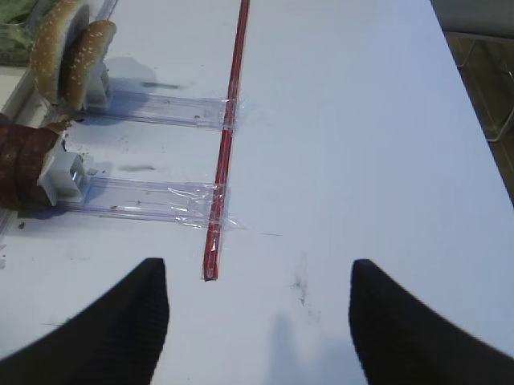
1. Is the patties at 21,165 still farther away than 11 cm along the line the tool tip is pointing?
yes
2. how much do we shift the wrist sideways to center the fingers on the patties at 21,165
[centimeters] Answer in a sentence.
Taken left-right from the claw, the patties at 21,165 is located 16.4 cm left.
